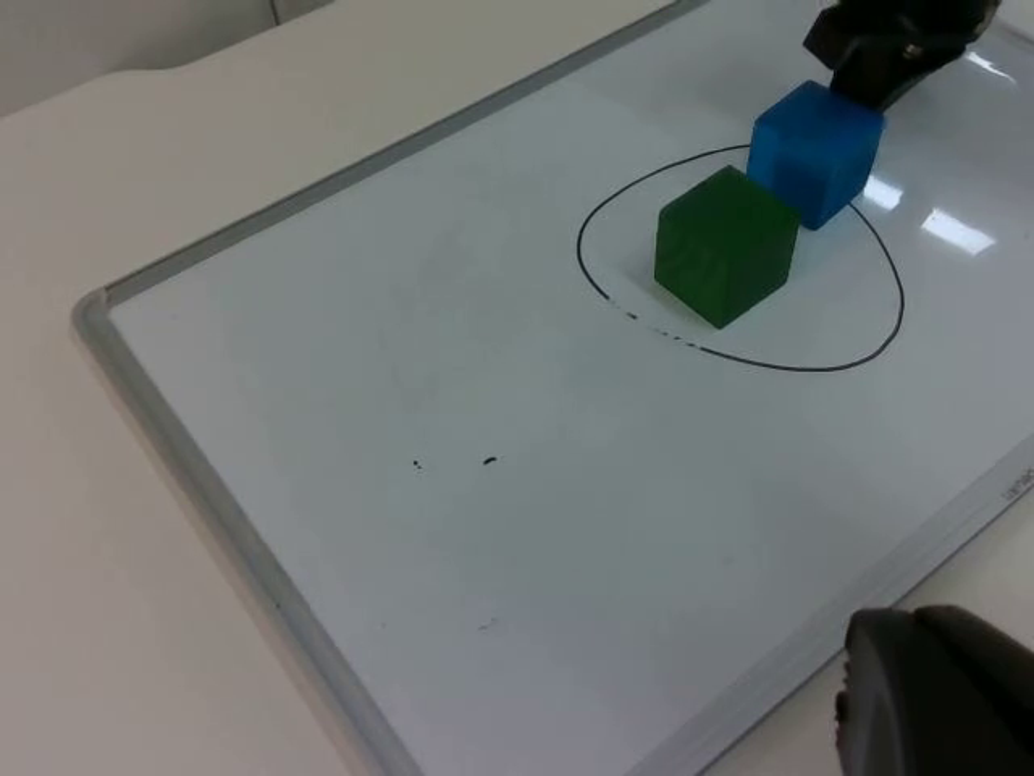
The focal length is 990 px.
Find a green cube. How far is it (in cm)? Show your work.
Position in the image: (726, 248)
Endpoints: (681, 299), (766, 191)
Size in pixels = √((766 − 681)² + (299 − 191)²) = 137 px
Real size ≈ 6.6 cm
Depth = focal length × real size ÷ size in pixels = 990 × 6.6 ÷ 137 = 47.7 cm
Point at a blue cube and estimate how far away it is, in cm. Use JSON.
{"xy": [816, 147], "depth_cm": 50.5}
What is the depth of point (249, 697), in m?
0.402
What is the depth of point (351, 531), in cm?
44.7
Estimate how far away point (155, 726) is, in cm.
39.7
